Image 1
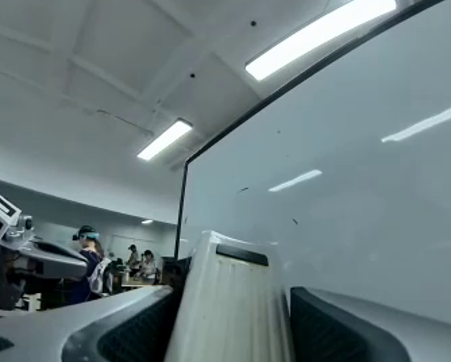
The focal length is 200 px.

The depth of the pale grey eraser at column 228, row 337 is 0.07 meters.
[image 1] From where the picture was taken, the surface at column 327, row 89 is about 0.30 meters away.
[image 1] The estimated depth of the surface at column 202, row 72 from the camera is 2.67 meters.
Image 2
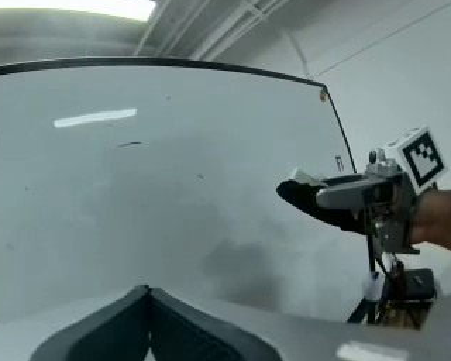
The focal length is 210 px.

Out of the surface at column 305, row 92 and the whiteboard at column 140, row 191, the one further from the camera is the surface at column 305, row 92.
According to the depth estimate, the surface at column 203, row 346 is 0.07 meters from the camera.
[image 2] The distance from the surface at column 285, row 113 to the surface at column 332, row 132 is 0.30 meters.
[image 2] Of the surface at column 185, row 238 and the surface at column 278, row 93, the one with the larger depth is the surface at column 278, row 93.
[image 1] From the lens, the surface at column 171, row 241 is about 5.51 meters away.
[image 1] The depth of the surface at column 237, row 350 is 0.07 meters.
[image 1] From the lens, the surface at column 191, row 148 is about 4.41 meters away.
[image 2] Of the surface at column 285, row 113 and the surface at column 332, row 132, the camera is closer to the surface at column 285, row 113.
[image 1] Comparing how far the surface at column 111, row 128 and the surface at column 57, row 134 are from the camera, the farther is the surface at column 111, row 128.
